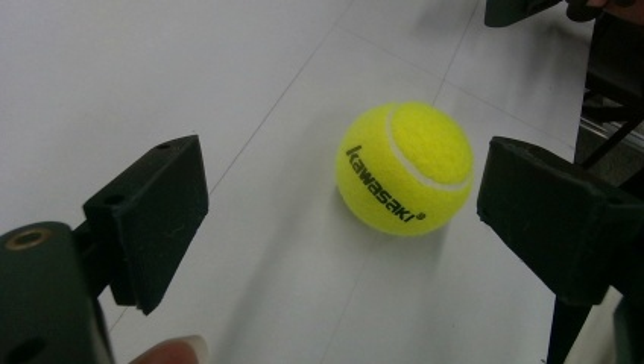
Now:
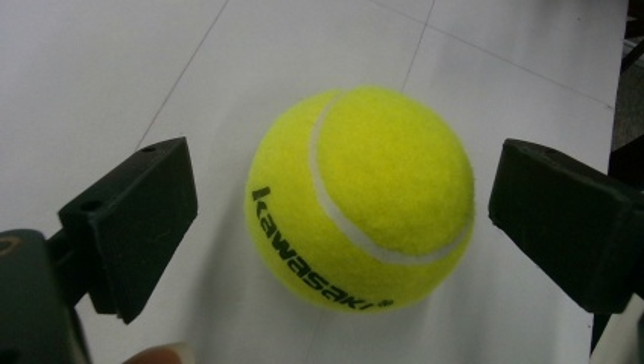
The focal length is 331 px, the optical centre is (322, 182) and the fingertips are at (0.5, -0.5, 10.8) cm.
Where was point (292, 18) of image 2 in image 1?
[355, 69]
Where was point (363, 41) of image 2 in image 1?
[401, 87]
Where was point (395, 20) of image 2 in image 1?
[423, 76]
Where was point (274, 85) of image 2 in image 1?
[342, 108]
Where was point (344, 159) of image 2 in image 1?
[406, 130]
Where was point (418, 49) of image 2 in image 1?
[437, 96]
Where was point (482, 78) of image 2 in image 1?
[483, 119]
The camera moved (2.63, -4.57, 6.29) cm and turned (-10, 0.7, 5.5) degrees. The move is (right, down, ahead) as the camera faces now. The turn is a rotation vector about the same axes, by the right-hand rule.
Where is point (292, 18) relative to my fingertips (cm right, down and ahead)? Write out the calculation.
Match in image 1: (355, 69)
Lens distortion: small
With the camera's turn undone = (355, 69) rotated by (10, -0.7, -5.5) degrees = (339, -3)
Shift in x = 339 - 292 = 47 px
Pixels from centre = 339 - 322 = 17 px
Depth = (focal length · move right - pixels from centre · move ahead) / shift = (331 · 2.63 - 17 · 6.29) / 47 = (870.53 - 106.93) / 47 = 763.6 / 47 = 16.2 cm
Right of the camera = (x - centre x) · depth / focal length = (292 - 322) · 16.2 / 331 = -1.5 cm
Down from the camera = (y - centre y) · depth / focal length = (18 - 182) · 16.2 / 331 = -8.0 cm
From the fingertips = (right, down, depth) - fingertips = (-1.5, -8.0, 16.2) - (0.5, -0.5, 10.8) = (-2.0, -7.5, 5.4) cm
Is that point where the fingertips would close? no
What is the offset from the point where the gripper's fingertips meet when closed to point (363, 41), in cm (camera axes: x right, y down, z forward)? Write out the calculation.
Match in image 1: (401, 87)
Lens distortion: small
With the camera's turn undone = (401, 87) rotated by (10, -0.7, -5.5) degrees = (389, 13)
Shift in y = 13 - 41 = -28 px
Pixels from centre = 13 - 182 = -169 px
Depth = (focal length · move down - pixels from centre · move ahead) / shift = (331 · (-4.57) - (-169) · 6.29) / (-28) = (-1512.67 - (-1063.01)) / (-28) = -449.66 / (-28) = 16.1 cm
Right of the camera = (x - centre x) · depth / focal length = (363 - 322) · 16.1 / 331 = 2.0 cm
Down from the camera = (y - centre y) · depth / focal length = (41 - 182) · 16.1 / 331 = -6.9 cm
From the fingertips = (right, down, depth) - fingertips = (2.0, -6.9, 16.1) - (0.5, -0.5, 10.8) = (1.5, -6.4, 5.3) cm
Is that point where the fingertips would close? no
